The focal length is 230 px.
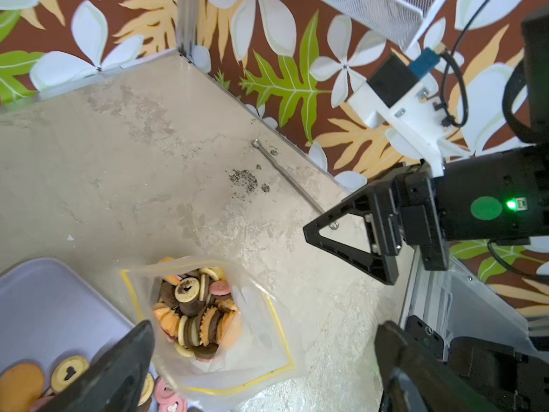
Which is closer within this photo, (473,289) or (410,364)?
(410,364)

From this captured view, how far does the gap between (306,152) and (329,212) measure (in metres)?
0.450

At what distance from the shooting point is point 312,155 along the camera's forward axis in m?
0.612

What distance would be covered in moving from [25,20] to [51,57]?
0.059m

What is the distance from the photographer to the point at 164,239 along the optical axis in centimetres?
34.7

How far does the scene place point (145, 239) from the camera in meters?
0.337

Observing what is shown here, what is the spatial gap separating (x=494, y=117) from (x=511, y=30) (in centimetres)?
11.1

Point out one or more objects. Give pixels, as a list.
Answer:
- clear plastic bag [260,344]

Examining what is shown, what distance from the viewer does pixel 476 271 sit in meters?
0.550

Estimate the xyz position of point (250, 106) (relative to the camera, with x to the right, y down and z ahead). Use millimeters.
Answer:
(-66, -251, 628)

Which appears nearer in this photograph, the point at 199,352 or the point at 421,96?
the point at 421,96

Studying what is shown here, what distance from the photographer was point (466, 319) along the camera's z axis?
1.589 feet

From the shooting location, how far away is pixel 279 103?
57.4 cm

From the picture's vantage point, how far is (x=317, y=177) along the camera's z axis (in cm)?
52.8

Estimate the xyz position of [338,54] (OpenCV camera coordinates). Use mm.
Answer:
(120, -267, 445)

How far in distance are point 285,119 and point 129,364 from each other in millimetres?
580

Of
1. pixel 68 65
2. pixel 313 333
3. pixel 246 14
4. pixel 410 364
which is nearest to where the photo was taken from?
pixel 410 364

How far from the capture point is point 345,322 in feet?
1.284
